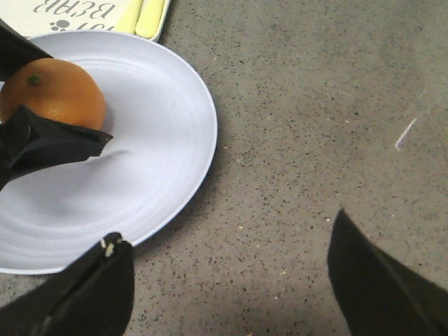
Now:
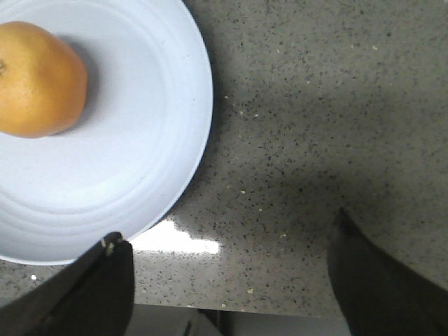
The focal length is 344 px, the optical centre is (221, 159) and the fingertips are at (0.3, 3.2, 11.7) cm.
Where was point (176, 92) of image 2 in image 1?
[182, 138]
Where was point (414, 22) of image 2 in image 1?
[375, 106]
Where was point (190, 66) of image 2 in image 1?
[196, 119]
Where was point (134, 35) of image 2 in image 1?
[151, 99]
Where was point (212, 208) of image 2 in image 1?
[208, 243]
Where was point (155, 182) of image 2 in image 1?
[154, 209]
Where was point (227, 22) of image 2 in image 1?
[227, 98]
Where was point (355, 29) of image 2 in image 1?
[329, 108]
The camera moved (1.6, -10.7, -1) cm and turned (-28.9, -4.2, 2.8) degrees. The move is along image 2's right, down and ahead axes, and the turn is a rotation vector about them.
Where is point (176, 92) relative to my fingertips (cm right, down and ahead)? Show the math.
Match in image 1: (182, 138)
Lens distortion: small
With the camera's turn undone = (182, 138) rotated by (28.9, 4.2, -2.8) degrees = (197, -57)
Parallax in y = -57 - 92 = -149 px
Pixels from centre = -57 - 159 = -216 px
Depth = (focal length * move down - pixels from centre * move ahead) / parallax = (344 * (-10.7) - (-216) * (-1)) / (-149) = (-3680.8 - 216) / (-149) = -3896.8 / (-149) = 26.2 cm
Right of the camera = (x - centre x) * depth / focal length = (176 - 221) * 26.2 / 344 = -3.4 cm
Down from the camera = (y - centre y) * depth / focal length = (92 - 159) * 26.2 / 344 = -5.1 cm
From the fingertips = (right, down, depth) - fingertips = (-3.4, -5.1, 26.2) - (0.3, 3.2, 11.7) = (-3.7, -8.3, 14.5) cm
If I closed now, would that point be between the fingertips? no
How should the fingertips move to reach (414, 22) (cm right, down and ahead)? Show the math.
Match in image 1: (375, 106)
Lens distortion: small
With the camera's turn undone = (375, 106) rotated by (28.9, 4.2, -2.8) degrees = (444, -126)
Parallax in y = -126 - 22 = -148 px
Pixels from centre = -126 - 159 = -285 px
Depth = (focal length * move down - pixels from centre * move ahead) / parallax = (344 * (-10.7) - (-285) * (-1)) / (-148) = (-3680.8 - 285) / (-148) = -3965.8 / (-148) = 26.8 cm
Right of the camera: about 14.9 cm
Down from the camera: about -10.6 cm
From the fingertips = (right, down, depth) - fingertips = (14.9, -10.6, 26.8) - (0.3, 3.2, 11.7) = (14.6, -13.8, 15.1) cm
If I closed now, would that point be between the fingertips? no
